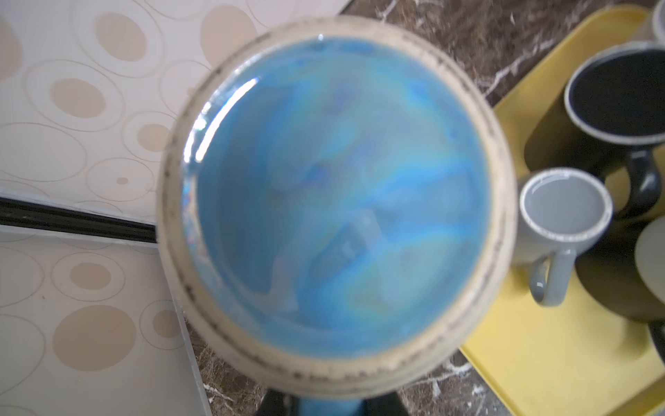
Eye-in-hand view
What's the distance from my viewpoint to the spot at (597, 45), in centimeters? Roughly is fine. 27 cm
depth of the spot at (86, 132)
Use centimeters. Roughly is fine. 39 cm
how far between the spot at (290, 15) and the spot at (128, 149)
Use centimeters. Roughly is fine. 39 cm
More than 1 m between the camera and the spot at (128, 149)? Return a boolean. false
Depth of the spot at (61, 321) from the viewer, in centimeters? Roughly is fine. 36 cm
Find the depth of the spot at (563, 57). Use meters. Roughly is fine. 0.28 m
